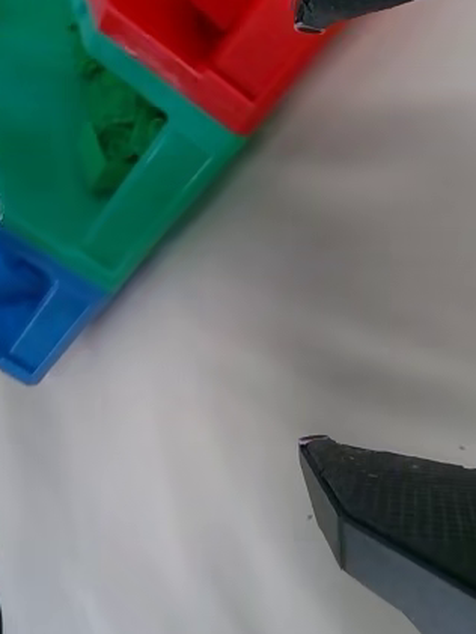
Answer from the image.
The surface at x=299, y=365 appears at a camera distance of 24.9 cm.
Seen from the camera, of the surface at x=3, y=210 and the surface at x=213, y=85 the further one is the surface at x=3, y=210.
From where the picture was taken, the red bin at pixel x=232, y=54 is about 20.5 cm away.
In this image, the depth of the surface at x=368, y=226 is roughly 21.5 cm.
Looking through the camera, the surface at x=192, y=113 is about 22.1 cm away.
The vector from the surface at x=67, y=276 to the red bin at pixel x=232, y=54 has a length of 14.5 cm.
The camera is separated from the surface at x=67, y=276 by 30.0 cm.
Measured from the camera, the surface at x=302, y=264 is 24.2 cm away.
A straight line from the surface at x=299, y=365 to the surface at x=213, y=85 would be 11.6 cm long.
